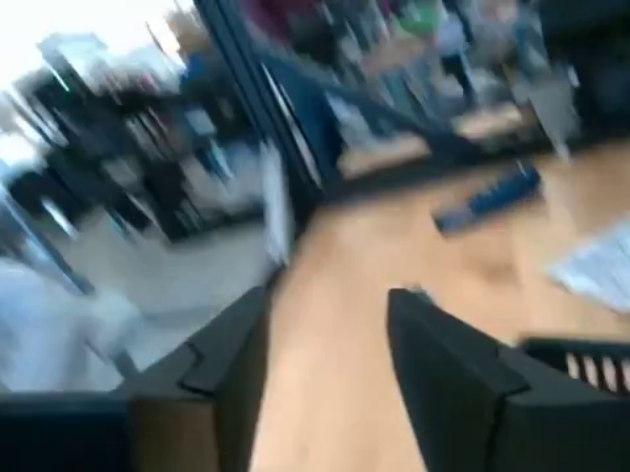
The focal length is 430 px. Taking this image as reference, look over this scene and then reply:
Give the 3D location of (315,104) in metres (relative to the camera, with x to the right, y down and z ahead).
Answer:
(-0.001, -0.172, 0.558)

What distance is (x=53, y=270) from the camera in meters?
2.952

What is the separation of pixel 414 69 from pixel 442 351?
1715 millimetres

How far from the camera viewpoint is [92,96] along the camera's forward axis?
577mm

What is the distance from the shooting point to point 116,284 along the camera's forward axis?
313.3cm

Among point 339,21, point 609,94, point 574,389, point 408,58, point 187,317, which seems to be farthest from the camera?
point 187,317

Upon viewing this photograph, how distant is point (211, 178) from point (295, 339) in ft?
1.482

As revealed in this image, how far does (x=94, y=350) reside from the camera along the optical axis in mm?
685

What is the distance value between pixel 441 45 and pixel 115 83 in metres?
1.246

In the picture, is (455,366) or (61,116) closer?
(455,366)

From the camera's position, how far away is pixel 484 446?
0.216 feet

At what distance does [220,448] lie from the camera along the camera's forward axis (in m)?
0.061

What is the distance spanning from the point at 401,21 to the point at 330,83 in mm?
1348

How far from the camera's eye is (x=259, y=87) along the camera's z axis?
522mm

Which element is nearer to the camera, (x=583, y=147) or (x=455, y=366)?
(x=455, y=366)

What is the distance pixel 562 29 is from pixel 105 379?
2.617ft

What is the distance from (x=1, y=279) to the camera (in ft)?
2.114

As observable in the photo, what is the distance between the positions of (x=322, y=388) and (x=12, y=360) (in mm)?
557

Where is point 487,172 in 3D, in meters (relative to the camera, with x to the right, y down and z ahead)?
(0.194, -0.072, 0.492)

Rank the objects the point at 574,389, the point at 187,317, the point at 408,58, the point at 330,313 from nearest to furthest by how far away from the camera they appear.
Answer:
the point at 574,389 < the point at 330,313 < the point at 408,58 < the point at 187,317

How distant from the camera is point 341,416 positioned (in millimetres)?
284

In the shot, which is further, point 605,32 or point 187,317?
point 187,317

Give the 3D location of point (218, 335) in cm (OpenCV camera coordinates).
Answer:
(-1.7, 1.8, 7.6)
